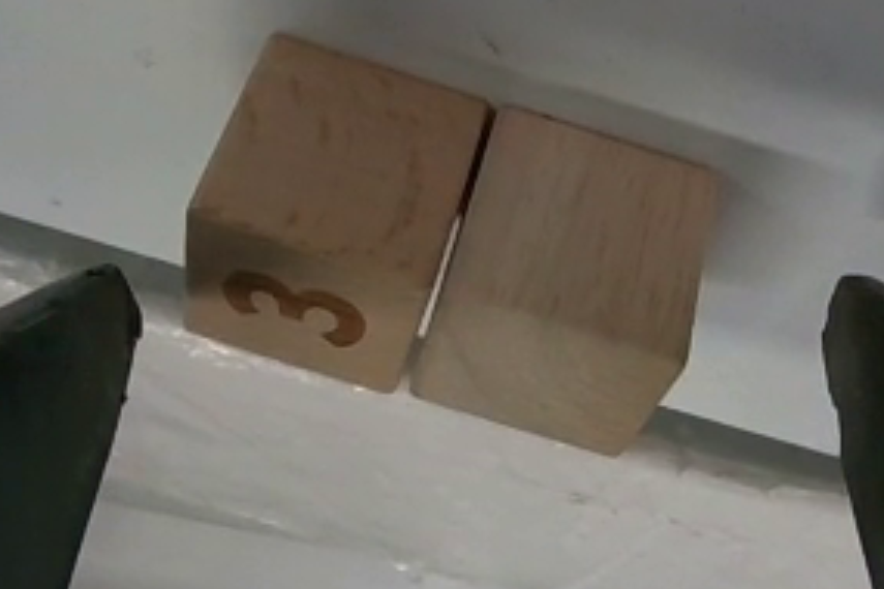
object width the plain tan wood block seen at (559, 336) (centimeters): 3
